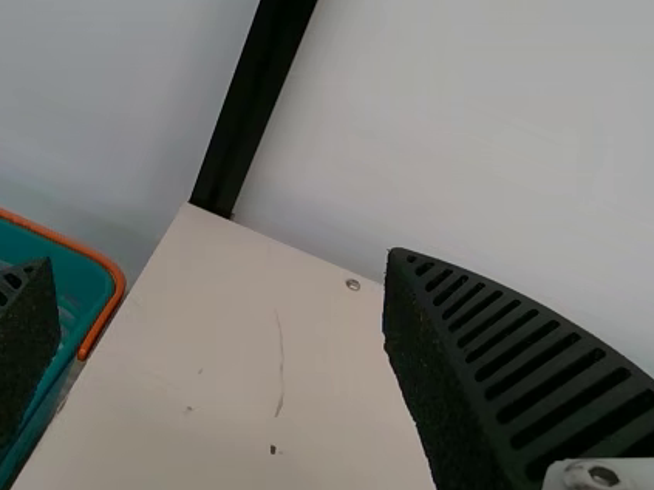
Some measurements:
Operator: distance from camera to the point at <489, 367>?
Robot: 3.7 inches
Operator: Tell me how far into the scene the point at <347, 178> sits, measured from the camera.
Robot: 22.3 inches
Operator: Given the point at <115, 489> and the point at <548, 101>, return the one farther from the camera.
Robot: the point at <548, 101>
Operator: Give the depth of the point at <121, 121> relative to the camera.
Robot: 21.7 inches
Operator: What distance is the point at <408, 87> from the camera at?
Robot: 20.4 inches
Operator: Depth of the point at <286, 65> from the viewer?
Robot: 18.8 inches
